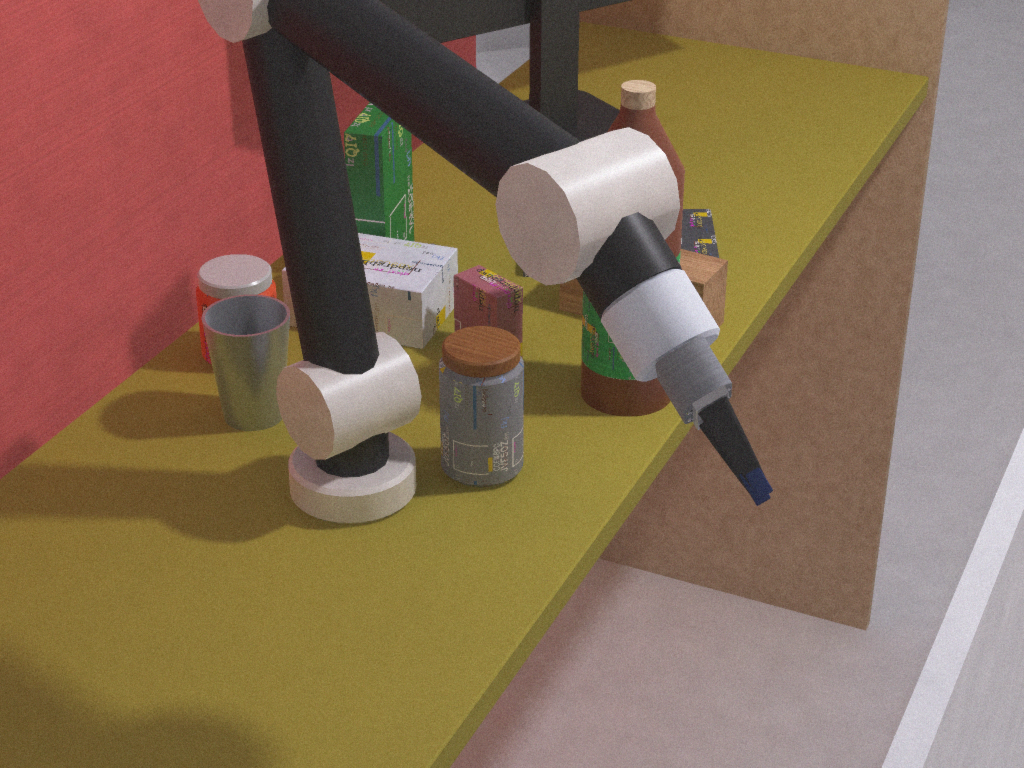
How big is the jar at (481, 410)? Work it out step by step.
True size ≈ 14.0 cm
Edges: (481, 326), (481, 486)
Size in the image = 486 - 326 = 160 px
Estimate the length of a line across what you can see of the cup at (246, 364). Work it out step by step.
True size ≈ 12.5 cm
Edges: (246, 295), (246, 430)
Size in the image = 430 - 295 = 135 px
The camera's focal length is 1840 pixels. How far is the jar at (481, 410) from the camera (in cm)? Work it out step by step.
Distance = focal length × true size / size in the image = 1840 × 14.0 / 160 = 161.0 cm
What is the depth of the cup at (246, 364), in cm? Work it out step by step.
Distance = focal length × true size / size in the image = 1840 × 12.5 / 135 = 170.4 cm
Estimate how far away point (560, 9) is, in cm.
219.2
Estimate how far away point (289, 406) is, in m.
1.560
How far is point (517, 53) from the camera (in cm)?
514.8
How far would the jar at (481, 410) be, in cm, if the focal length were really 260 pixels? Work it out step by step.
Distance = focal length × true size / size in the image = 260 × 14.0 / 160 = 22.8 cm
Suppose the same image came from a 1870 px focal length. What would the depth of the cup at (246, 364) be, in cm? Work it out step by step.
Distance = focal length × true size / size in the image = 1870 × 12.5 / 135 = 173.1 cm
